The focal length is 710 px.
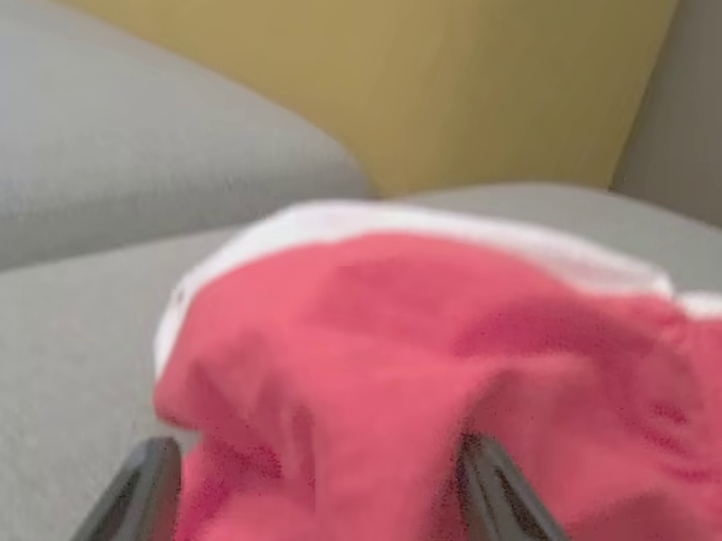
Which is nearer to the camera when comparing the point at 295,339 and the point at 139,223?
the point at 295,339

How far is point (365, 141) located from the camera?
740 mm

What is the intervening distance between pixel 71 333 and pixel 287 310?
0.172 meters

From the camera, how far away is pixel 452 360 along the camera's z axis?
117 millimetres

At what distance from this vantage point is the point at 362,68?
2.401ft

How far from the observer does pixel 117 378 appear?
0.235 meters

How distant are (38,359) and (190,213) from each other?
0.317 metres

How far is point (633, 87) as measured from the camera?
0.812m

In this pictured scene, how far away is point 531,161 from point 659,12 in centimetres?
20.2

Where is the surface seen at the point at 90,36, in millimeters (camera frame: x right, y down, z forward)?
(-311, -265, 849)

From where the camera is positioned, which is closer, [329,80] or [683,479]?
[683,479]

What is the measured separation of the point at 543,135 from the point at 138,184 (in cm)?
40.6

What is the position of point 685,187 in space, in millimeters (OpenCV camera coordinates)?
(364, -90, 847)

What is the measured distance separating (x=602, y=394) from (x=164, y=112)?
1.846 feet

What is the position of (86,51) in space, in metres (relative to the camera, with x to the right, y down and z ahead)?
(-0.280, -0.221, 0.752)

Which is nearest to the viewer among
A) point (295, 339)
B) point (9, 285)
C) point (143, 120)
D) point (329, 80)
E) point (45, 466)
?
point (295, 339)

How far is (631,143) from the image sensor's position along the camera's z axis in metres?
0.885

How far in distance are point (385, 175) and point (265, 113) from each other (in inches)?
5.14

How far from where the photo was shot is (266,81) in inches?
33.17

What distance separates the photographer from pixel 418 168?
71.2 cm

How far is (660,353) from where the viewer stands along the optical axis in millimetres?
128

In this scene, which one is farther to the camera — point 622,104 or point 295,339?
point 622,104

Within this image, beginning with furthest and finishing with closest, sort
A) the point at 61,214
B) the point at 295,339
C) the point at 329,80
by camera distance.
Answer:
the point at 329,80 → the point at 61,214 → the point at 295,339
